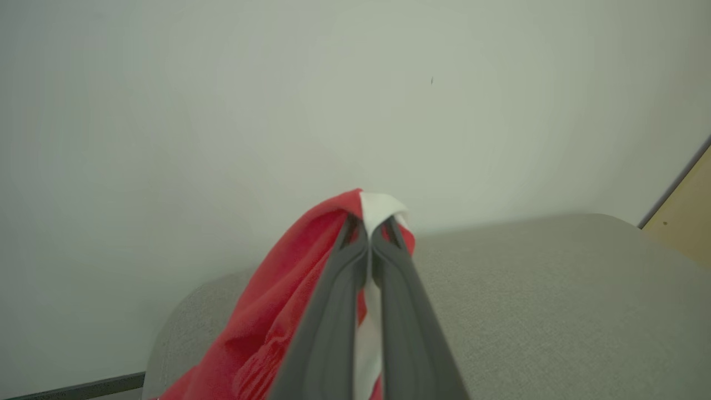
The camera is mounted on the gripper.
Operator: What's the depth to the surface at x=183, y=42 (millimetres)?
Robot: 233 mm
Operator: What's the depth to the surface at x=180, y=316 (millimetres)?
Robot: 320 mm
Operator: What's the depth to the surface at x=478, y=259 (millimetres)?
Robot: 411 mm
Operator: What's the depth to the surface at x=447, y=68 (millimetres)?
Robot: 318 mm
Operator: What's the depth to the surface at x=207, y=141 (millimetres)?
Robot: 295 mm
Operator: What's the depth to the surface at x=623, y=36 (millimetres)?
Robot: 403 mm
